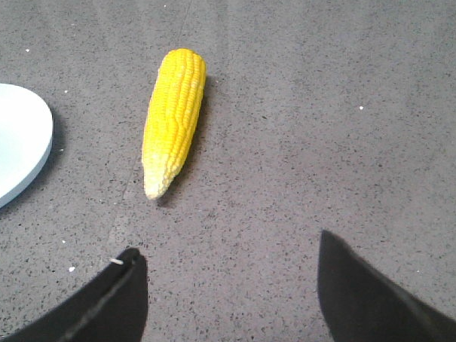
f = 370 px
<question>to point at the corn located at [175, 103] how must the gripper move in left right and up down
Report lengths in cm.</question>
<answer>left: 5.5cm, up: 0.7cm</answer>
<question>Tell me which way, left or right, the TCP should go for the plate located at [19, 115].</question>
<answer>left</answer>
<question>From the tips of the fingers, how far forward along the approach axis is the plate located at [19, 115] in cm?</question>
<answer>29.3cm</answer>
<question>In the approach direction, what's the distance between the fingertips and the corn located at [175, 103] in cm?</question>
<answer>25.5cm</answer>
